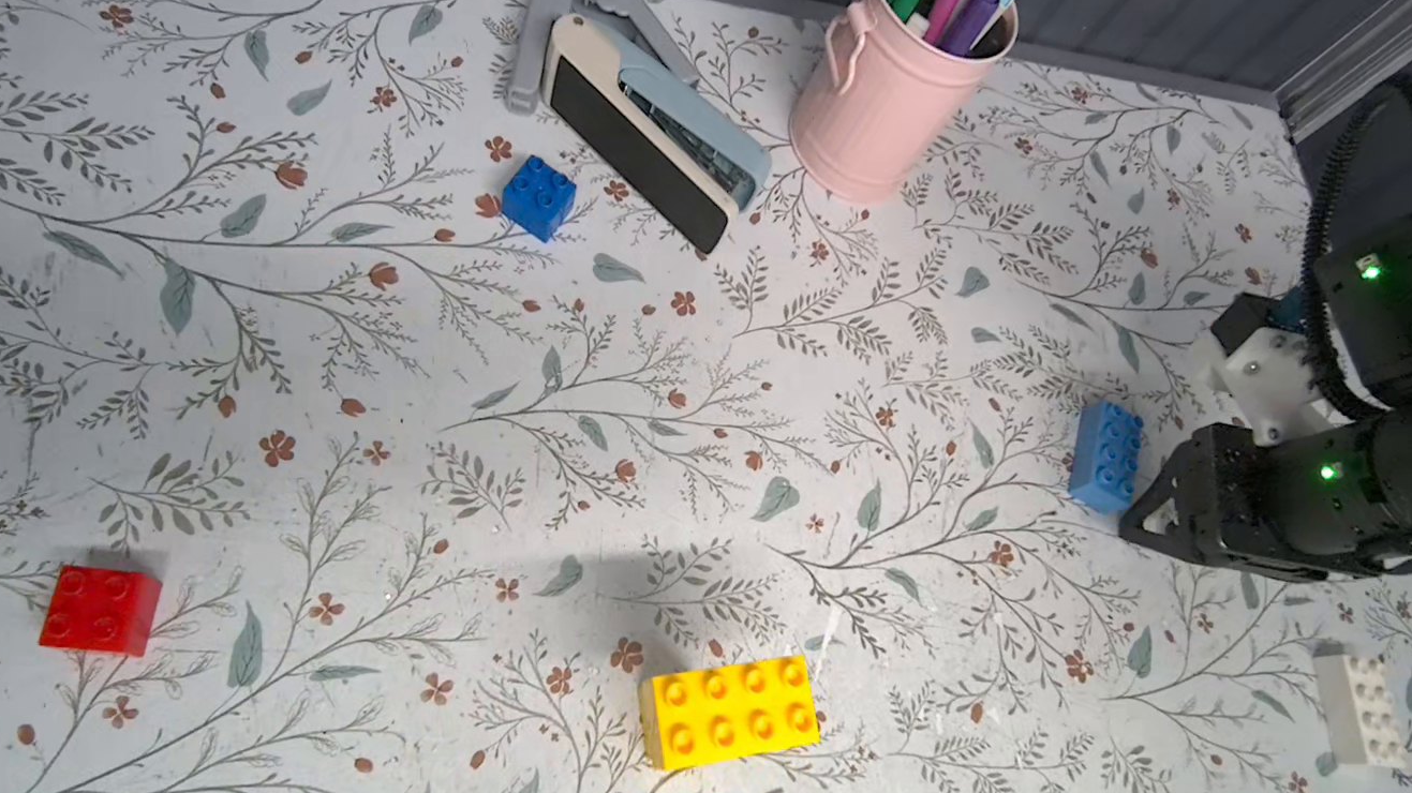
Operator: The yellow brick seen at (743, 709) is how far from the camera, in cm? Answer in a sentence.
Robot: In this image, the depth of the yellow brick seen at (743, 709) is roughly 27.7 cm.
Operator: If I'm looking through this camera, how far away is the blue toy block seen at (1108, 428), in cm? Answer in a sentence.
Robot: From the viewpoint of this photo, the blue toy block seen at (1108, 428) is 46.9 cm away.
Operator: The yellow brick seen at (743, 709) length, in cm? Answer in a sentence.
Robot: Tip to tip, the yellow brick seen at (743, 709) measures about 6.8 cm.
